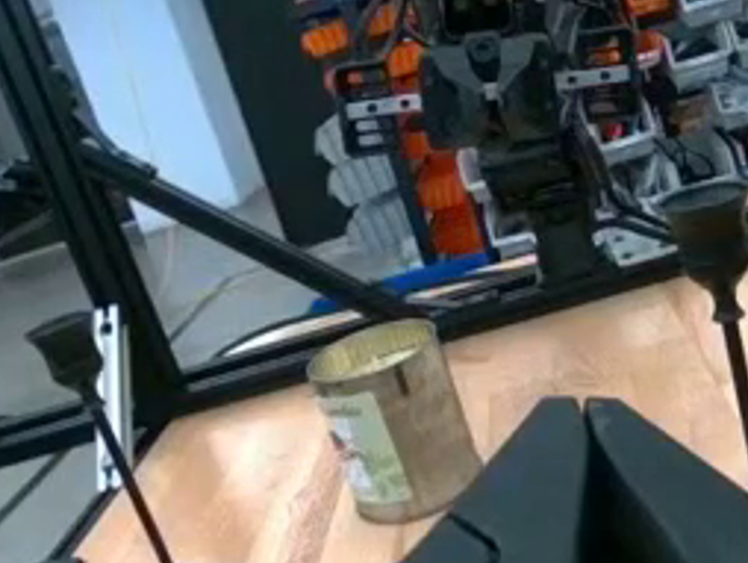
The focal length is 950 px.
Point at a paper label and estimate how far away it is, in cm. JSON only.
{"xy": [354, 422], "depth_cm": 50.1}
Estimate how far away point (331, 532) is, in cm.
52.7
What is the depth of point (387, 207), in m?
2.955
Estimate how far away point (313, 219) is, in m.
4.066
